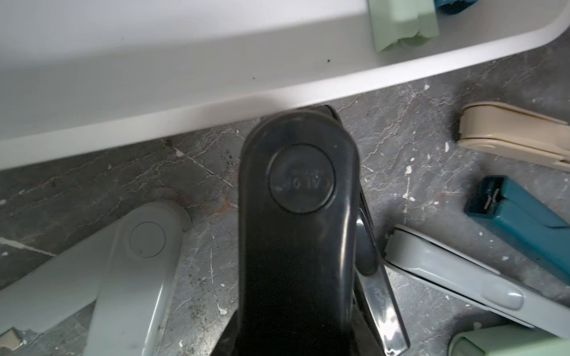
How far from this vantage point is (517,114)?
176 mm

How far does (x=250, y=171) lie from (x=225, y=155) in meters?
0.11

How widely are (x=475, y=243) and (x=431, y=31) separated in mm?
151

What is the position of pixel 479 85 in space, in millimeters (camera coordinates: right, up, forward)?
(153, 68, 206)

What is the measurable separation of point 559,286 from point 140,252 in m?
0.32

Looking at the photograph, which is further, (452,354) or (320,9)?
(452,354)

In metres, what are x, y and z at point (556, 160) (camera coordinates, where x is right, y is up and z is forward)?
(0.199, 0.012, 0.191)

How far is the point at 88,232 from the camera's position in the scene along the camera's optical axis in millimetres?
155

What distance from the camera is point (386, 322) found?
15.3 cm

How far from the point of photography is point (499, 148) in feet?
0.60

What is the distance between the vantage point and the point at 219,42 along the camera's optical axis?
0.533 feet

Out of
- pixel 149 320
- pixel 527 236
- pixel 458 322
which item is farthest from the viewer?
pixel 458 322

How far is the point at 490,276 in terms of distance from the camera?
0.17m

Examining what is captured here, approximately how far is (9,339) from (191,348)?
0.09 metres

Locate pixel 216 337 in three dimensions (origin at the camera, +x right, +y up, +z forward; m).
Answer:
(-0.041, -0.091, 0.170)

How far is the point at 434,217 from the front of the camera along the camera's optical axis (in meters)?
0.20

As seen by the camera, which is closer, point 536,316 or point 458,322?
point 536,316

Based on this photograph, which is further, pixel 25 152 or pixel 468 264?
pixel 468 264

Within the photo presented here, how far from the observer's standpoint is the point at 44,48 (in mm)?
146

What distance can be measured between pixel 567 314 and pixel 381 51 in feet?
0.69

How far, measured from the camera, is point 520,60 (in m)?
0.21

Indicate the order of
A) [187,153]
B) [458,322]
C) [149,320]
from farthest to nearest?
[458,322] → [187,153] → [149,320]

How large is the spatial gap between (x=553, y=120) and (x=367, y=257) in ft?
0.55
